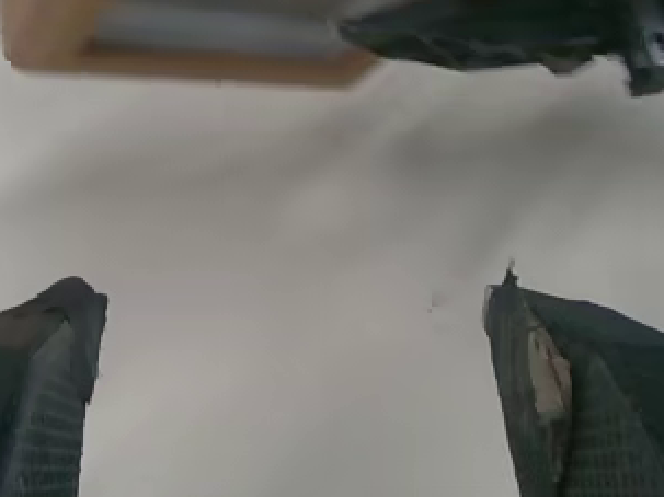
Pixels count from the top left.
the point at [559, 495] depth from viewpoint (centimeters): 8.6
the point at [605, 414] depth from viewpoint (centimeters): 7.7
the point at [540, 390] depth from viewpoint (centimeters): 8.8
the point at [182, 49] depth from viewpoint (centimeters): 24.7
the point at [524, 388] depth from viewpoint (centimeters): 9.2
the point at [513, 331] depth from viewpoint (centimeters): 9.8
